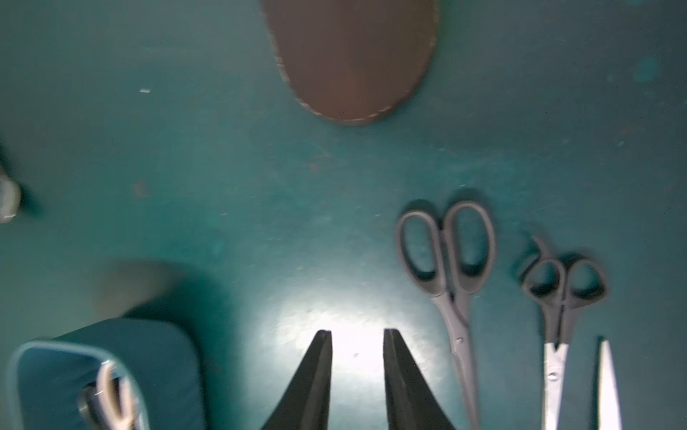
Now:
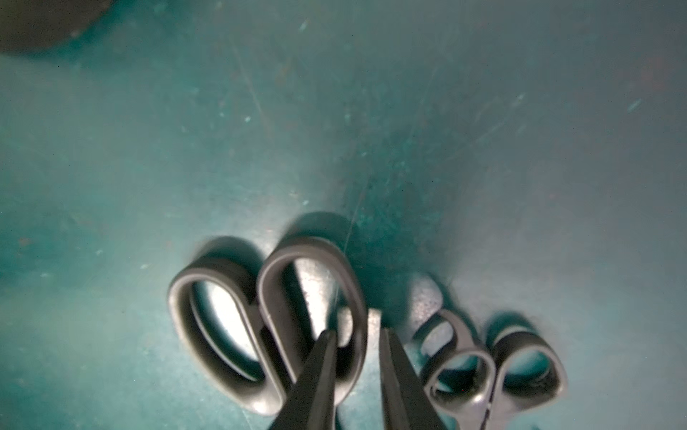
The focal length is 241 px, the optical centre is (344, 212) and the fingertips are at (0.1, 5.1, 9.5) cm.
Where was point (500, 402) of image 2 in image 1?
[570, 300]
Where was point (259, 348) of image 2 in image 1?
[438, 257]
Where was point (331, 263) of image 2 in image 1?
[479, 209]
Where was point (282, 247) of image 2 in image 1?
[455, 202]
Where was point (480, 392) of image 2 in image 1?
[557, 292]
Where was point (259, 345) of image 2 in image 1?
[439, 255]
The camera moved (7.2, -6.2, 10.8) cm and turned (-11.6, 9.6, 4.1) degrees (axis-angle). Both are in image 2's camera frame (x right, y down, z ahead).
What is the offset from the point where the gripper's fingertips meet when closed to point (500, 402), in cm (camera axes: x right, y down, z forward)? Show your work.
Match in image 1: (570, 300)
Lens distortion: small
With the camera's turn undone = (570, 300) rotated by (11.6, -9.6, -4.1) degrees = (500, 228)
Shift in y = 228 - 402 = -174 px
Pixels from centre = 228 - 212 = 16 px
Depth = (focal length * move down - pixels from centre * move ahead) / shift = (241 * (-6.2) - 16 * 10.8) / (-174) = (-1494.2 - 172.8) / (-174) = -1667 / (-174) = 9.6 cm
Right of the camera ~ 6.2 cm
Down from the camera ~ 7.0 cm
From the fingertips = (right, down, depth) - fingertips = (6.2, 7.0, 9.6) - (0.1, 5.1, 9.5) = (6.1, 1.9, 0.1) cm
Would the fingertips close on that exact spot? no
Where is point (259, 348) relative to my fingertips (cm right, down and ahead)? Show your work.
Match in image 1: (438, 257)
Lens distortion: small
With the camera's turn undone = (438, 257) rotated by (11.6, -9.6, -4.1) degrees = (394, 202)
Shift in y = 202 - 348 = -146 px
Pixels from centre = 202 - 212 = -10 px
Depth = (focal length * move down - pixels from centre * move ahead) / shift = (241 * (-6.2) - (-10) * 10.8) / (-146) = (-1494.2 - (-108)) / (-146) = -1386.2 / (-146) = 9.5 cm
Right of the camera ~ -3.3 cm
Down from the camera ~ 5.0 cm
From the fingertips = (right, down, depth) - fingertips = (-3.3, 5.0, 9.5) - (0.1, 5.1, 9.5) = (-3.4, -0.1, 0.0) cm
Would the fingertips close on that exact spot? maybe
